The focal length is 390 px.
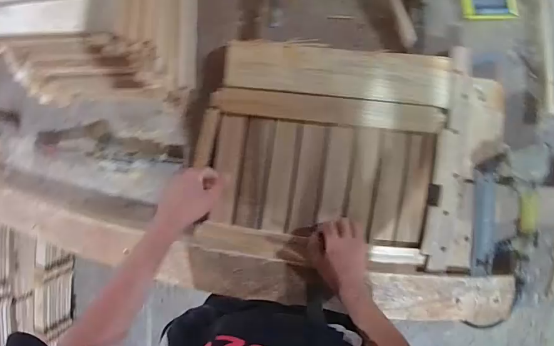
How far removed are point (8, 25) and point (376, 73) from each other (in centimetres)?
61.4

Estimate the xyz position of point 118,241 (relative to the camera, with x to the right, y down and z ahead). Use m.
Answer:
(-0.328, 0.155, 0.766)

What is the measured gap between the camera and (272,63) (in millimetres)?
680

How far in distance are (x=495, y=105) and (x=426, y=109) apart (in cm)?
14.8

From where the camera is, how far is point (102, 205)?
0.780 m

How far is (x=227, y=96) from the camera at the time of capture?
0.708 m

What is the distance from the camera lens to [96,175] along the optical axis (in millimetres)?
790

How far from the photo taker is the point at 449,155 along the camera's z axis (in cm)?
67.1

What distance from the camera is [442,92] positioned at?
0.665 meters

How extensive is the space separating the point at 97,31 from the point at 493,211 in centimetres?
71.8

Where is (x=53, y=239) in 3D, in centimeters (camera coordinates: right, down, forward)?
(-49.9, 17.6, 77.7)

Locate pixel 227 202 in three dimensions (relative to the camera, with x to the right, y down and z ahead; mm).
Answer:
(-95, 57, 744)

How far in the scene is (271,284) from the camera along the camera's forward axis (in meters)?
0.713

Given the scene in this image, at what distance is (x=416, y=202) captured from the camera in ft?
2.263

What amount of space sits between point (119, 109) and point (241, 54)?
12.33 inches

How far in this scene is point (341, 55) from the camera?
0.685 metres

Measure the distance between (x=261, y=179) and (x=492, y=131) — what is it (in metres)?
0.457

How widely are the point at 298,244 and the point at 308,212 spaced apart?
2.44 inches
